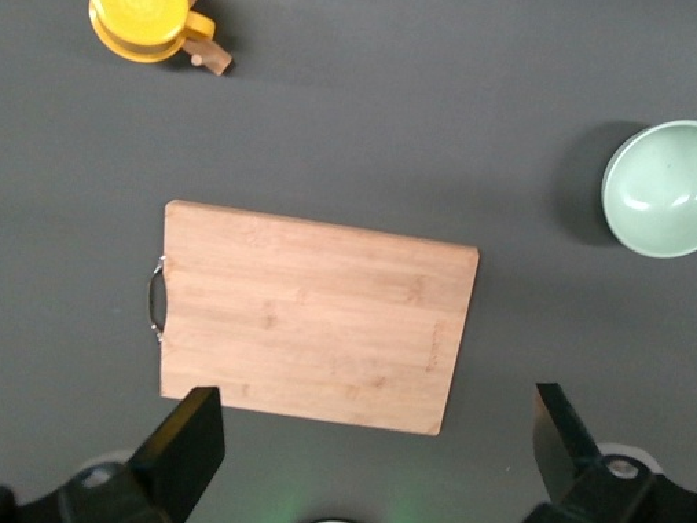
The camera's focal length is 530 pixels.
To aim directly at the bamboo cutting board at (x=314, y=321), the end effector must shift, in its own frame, down.
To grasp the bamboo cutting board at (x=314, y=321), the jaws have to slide left.
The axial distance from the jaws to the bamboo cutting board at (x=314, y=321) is 16.5 in.
